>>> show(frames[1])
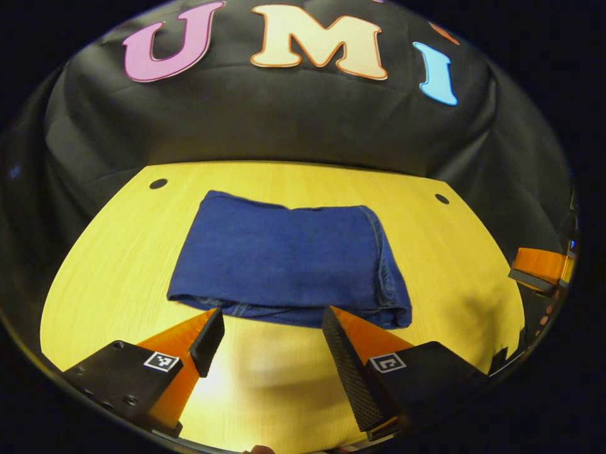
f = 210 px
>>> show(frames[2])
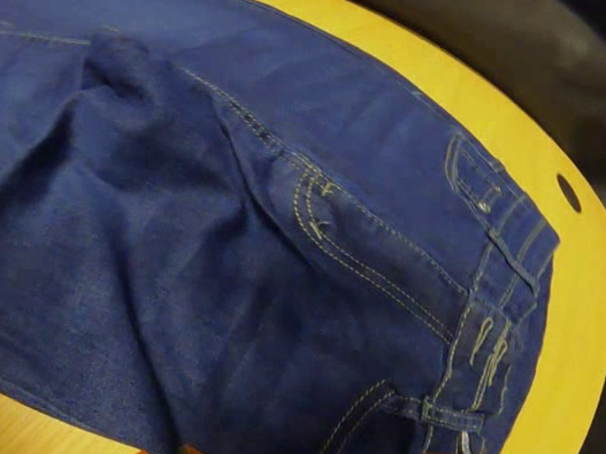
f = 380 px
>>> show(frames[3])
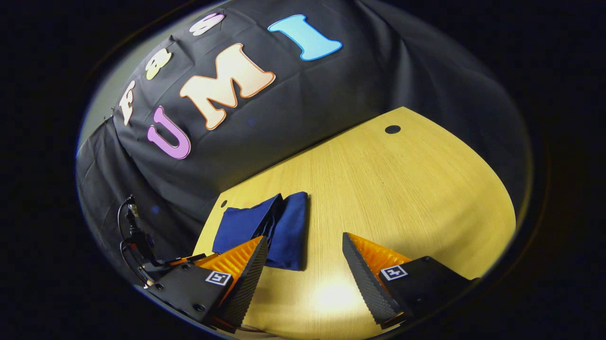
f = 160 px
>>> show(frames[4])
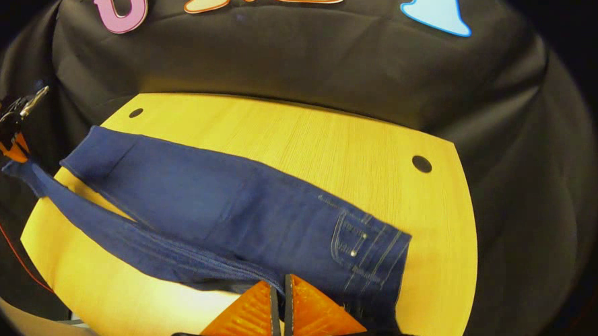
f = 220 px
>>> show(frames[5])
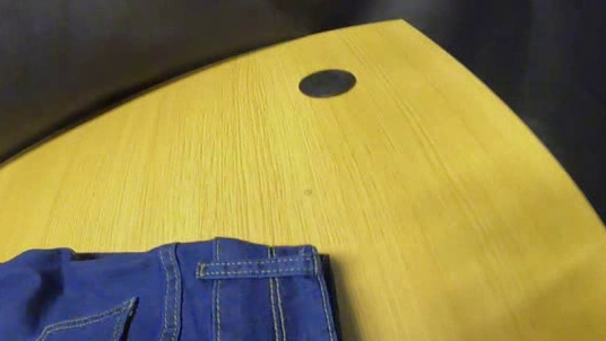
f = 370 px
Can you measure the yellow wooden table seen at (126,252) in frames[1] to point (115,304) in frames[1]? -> Approximately 0.120 m
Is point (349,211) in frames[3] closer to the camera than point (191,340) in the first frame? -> No
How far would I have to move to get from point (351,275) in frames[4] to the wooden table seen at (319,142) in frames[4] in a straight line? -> Approximately 0.306 m
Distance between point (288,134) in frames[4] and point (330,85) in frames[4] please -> Approximately 0.160 m
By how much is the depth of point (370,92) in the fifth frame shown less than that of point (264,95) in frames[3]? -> 0.263 m
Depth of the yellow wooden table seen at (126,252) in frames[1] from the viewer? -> Approximately 0.262 m
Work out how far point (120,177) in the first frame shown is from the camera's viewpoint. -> Approximately 0.476 m
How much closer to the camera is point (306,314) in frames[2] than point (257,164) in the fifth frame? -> 0.115 m
